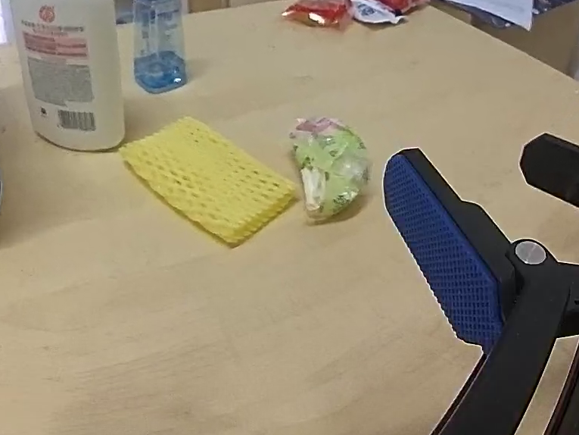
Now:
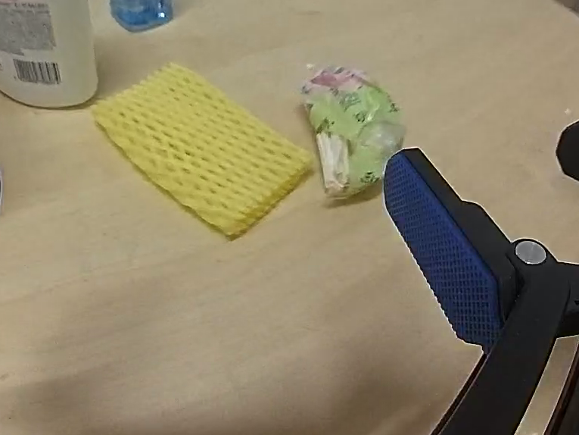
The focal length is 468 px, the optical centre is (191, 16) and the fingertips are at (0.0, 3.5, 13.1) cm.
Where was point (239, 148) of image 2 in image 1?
[238, 179]
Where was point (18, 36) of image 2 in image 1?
[63, 91]
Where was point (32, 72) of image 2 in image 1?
[73, 120]
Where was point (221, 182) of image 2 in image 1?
[224, 203]
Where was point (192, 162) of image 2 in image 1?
[200, 189]
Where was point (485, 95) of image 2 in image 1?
[453, 138]
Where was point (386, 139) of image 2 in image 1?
[354, 169]
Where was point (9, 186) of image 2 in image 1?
[52, 209]
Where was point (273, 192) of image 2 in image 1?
[265, 212]
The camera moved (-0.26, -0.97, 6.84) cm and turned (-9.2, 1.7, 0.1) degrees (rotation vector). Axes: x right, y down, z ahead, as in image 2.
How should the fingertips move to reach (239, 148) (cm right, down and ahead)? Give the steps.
In image 1: (238, 179)
Lens distortion: too large to triangulate
Estimated depth ~ 22.8 cm
Right of the camera ~ 2.4 cm
Down from the camera ~ 6.6 cm
From the fingertips = (right, down, depth) - fingertips = (2.4, 6.6, 22.8) - (0.0, 3.5, 13.1) = (2.4, 3.1, 9.7) cm
Between the fingers? no
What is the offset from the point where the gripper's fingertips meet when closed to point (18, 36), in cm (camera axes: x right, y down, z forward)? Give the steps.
In image 1: (63, 91)
Lens distortion: too large to triangulate
Estimated depth ~ 24.3 cm
Right of the camera ~ -9.4 cm
Down from the camera ~ 1.1 cm
From the fingertips = (right, down, depth) - fingertips = (-9.4, 1.1, 24.3) - (0.0, 3.5, 13.1) = (-9.4, -2.4, 11.2) cm
Between the fingers? no
